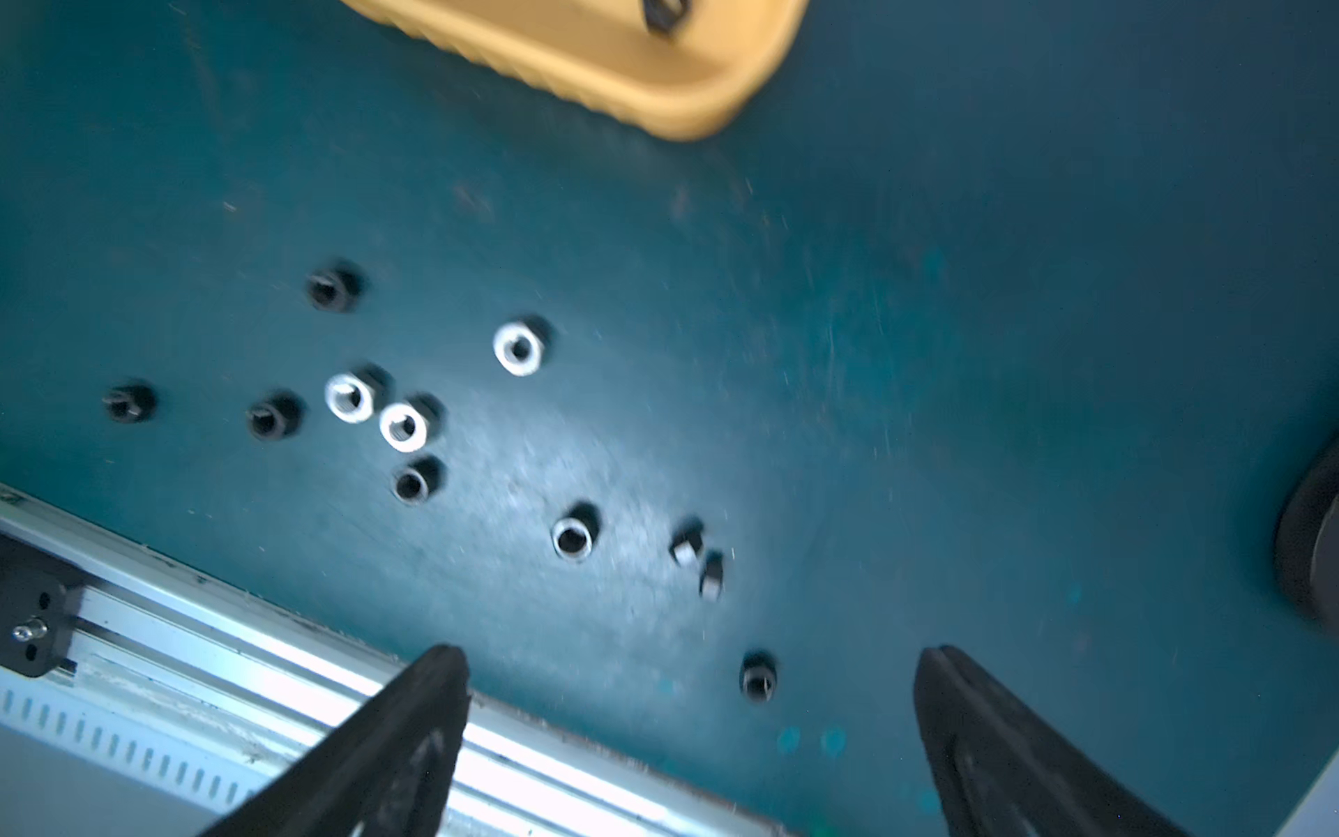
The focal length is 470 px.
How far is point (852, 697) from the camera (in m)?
0.29
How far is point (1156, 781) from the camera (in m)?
0.30
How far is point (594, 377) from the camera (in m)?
0.26
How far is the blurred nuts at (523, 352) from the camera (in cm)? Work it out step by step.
Physical size ≈ 3.0 cm
Edges: (498, 327), (539, 368)
Size in pixels = sqrt((539 - 498)^2 + (368 - 327)^2) = 58 px
Depth = focal length * physical size / size in pixels = 470 * 3.0 / 58 = 24.3 cm
